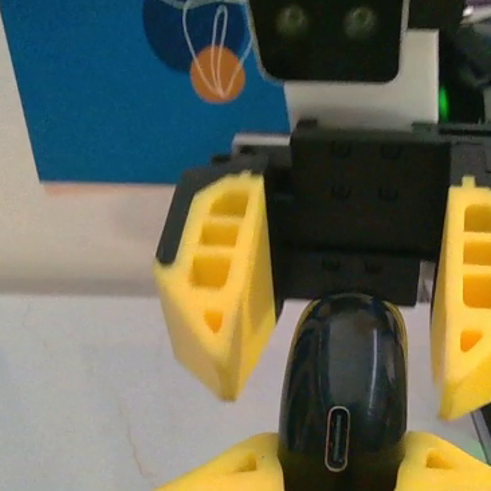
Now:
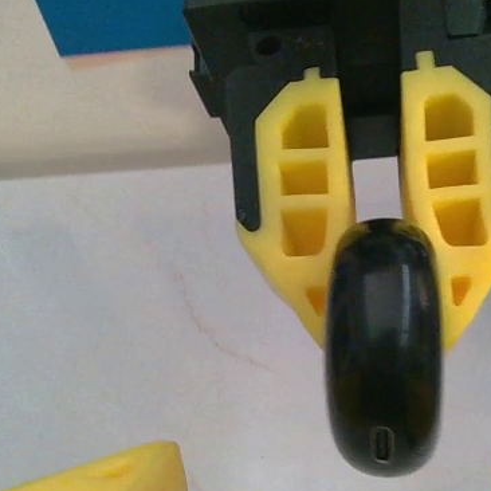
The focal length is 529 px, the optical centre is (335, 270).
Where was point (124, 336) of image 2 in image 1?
[51, 475]
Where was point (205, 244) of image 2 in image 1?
[157, 379]
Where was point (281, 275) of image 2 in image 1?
moved
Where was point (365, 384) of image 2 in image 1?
moved
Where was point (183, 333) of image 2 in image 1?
[120, 476]
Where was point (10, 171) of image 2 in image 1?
out of view
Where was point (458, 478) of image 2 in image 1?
out of view
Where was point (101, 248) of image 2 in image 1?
[42, 374]
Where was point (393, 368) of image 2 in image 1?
moved
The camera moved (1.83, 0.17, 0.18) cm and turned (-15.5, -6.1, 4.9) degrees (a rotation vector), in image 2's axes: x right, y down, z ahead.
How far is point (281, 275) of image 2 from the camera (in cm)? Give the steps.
Same point in image 1: it moved, so can't triangulate
Depth by eye: about 11.7 cm
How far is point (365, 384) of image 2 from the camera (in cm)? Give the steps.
Same point in image 1: it moved, so can't triangulate
Depth by eye: about 8.5 cm
